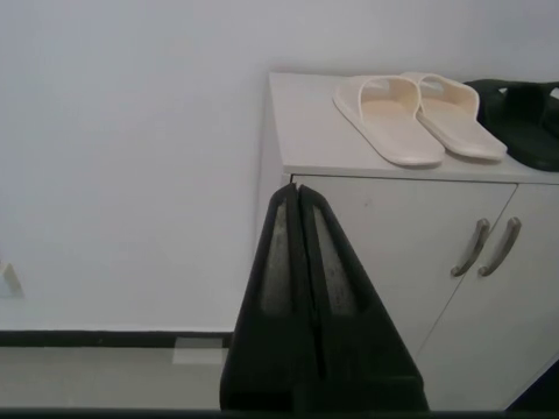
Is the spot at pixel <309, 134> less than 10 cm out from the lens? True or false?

False.

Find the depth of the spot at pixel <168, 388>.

67.7 cm.

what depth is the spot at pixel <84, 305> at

64.3 cm.

